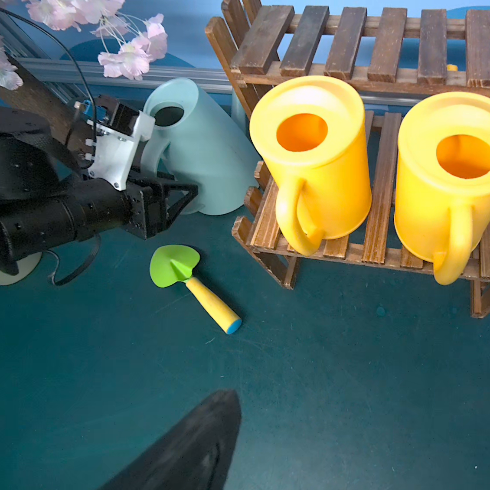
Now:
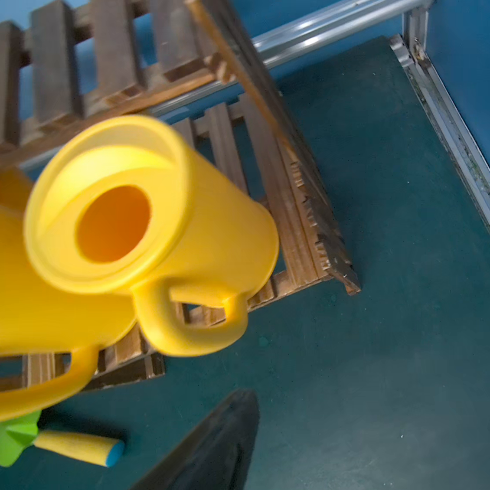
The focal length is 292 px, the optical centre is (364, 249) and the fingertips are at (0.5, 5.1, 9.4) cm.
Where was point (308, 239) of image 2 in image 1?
out of view
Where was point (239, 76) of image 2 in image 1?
out of view
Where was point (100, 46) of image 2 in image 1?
[471, 47]
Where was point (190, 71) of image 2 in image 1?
out of view
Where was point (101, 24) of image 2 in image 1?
[473, 35]
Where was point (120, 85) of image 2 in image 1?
[485, 76]
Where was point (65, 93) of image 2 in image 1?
[443, 64]
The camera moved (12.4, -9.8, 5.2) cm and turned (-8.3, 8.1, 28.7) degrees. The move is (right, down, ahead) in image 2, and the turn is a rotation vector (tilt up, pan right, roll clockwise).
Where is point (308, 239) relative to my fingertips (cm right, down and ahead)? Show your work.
Match in image 1: out of view, so can't triangulate
Depth ≈ 26.1 cm
Right of the camera = (x - centre x) · depth / focal length = (308 - 364) · 26.1 / 292 = -5.0 cm
Down from the camera = (y - centre y) · depth / focal length = (239 - 249) · 26.1 / 292 = -0.9 cm
Offset = (right, down, depth) - fingertips = (-5.0, -0.9, 26.1) - (0.5, 5.1, 9.4) = (-5.5, -6.0, 16.7) cm
If I closed now, would that point be between the fingertips? no
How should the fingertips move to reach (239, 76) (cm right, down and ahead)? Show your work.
Match in image 1: out of view, so can't triangulate
Depth ≈ 18.5 cm
Right of the camera ≈ -8.0 cm
Down from the camera ≈ -10.3 cm
Offset = (right, down, depth) - fingertips = (-8.0, -10.3, 18.5) - (0.5, 5.1, 9.4) = (-8.5, -15.4, 9.1) cm
If I closed now, would that point be between the fingertips? no
